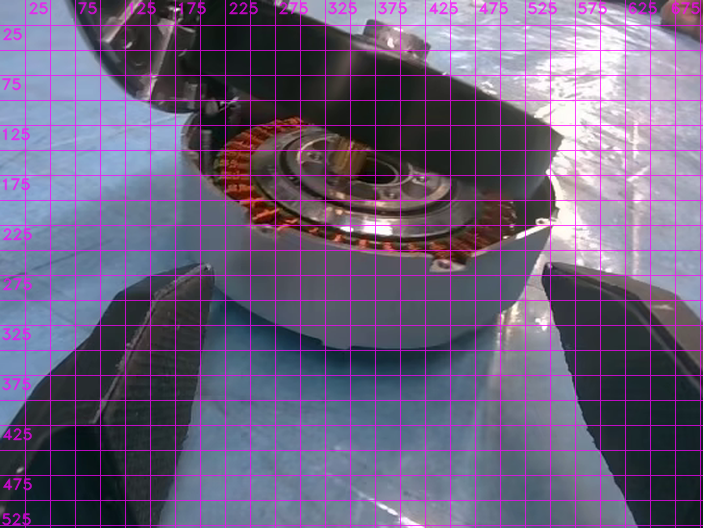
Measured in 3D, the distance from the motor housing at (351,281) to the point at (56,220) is 9 cm.
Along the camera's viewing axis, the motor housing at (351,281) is 10 cm out.
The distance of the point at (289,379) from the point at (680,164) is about 23 cm.
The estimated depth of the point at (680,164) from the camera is 25 cm.
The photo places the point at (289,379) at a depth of 11 cm.
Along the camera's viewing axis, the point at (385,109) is 8 cm out.
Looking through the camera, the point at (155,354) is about 7 cm away.
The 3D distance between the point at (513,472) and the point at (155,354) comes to 7 cm.
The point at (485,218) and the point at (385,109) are 5 cm apart.
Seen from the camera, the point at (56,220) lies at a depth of 14 cm.
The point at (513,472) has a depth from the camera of 10 cm.
